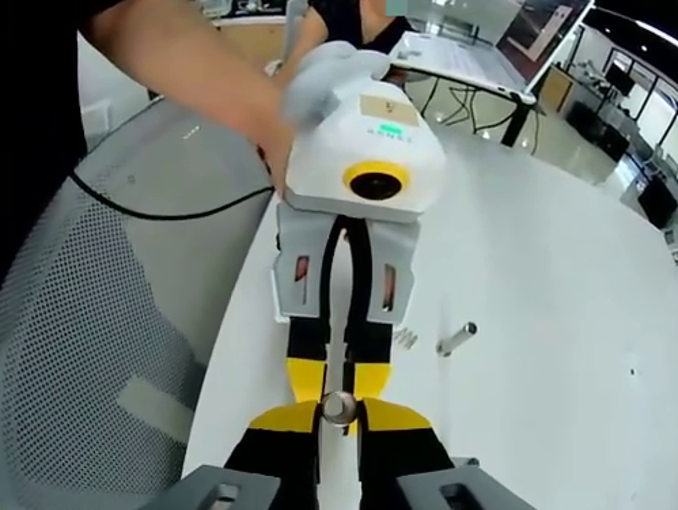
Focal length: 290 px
Guess how far the spot at [356, 279] is from the lens. Use cm.
17.4 cm
Guess how far the spot at [315, 61] is from the lens. Use cm.
10.3 cm
Guess how far the spot at [124, 225] is from the lens. Use cm.
18.3 cm
Guess how far the spot at [144, 362] is from the lens. Use cm.
18.9 cm
Guess how far the spot at [88, 287] is from the lens. Use cm.
15.0 cm
Guess how far the spot at [559, 314] is from the lens. Use cm.
28.9 cm
Depth of the spot at [436, 343] from the viewer in cm?
25.9 cm
